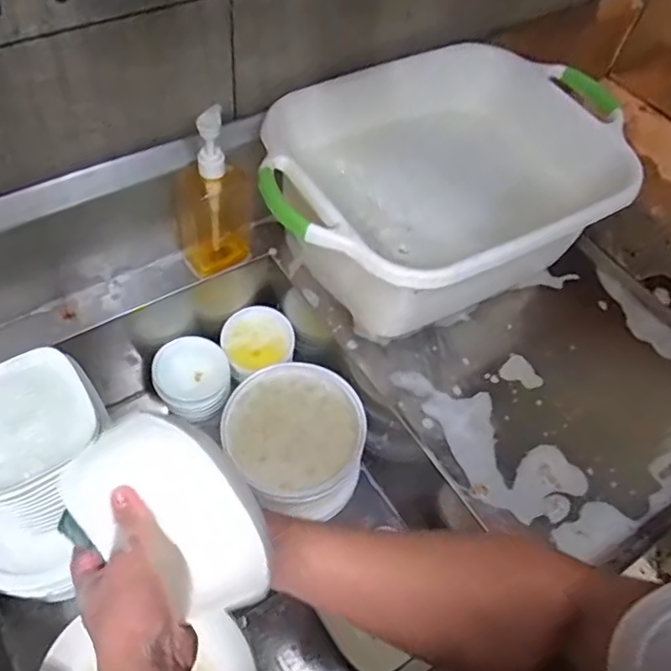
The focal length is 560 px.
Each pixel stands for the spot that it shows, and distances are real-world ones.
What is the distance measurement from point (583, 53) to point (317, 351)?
0.741 m

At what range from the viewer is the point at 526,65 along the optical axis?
0.787 metres

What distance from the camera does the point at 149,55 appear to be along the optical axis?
1.997 ft

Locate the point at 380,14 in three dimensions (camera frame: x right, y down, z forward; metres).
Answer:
(0.055, -0.405, 0.741)

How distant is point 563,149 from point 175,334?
59.7cm

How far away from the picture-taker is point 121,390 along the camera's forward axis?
0.887 meters

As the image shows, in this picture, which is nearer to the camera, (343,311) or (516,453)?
(516,453)

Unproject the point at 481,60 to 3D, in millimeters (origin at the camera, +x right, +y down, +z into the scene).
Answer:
(192, -364, 782)

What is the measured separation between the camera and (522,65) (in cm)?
78.6

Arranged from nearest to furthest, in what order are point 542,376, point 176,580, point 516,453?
point 176,580 < point 516,453 < point 542,376

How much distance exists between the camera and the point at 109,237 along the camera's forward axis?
0.735 m

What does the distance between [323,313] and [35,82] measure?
41.9 cm

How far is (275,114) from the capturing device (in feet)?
2.331

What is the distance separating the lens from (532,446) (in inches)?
27.20

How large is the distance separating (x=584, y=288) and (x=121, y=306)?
2.177 ft

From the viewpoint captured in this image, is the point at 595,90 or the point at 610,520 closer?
the point at 610,520

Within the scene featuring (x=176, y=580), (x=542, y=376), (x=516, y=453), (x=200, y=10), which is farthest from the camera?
(x=542, y=376)

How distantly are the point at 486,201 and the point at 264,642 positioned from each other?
27.33 inches

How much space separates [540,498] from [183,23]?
0.652 meters

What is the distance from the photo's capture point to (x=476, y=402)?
712mm

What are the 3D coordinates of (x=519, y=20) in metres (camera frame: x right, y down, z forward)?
(0.320, -0.550, 1.041)

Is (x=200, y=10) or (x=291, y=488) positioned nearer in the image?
(x=200, y=10)

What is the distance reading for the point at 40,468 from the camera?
20.85 inches
